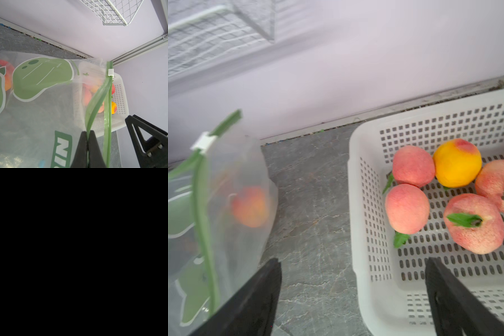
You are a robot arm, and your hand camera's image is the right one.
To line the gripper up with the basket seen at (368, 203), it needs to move two centimetres to the right.
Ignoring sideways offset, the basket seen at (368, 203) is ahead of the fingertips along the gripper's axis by seventeen centimetres.
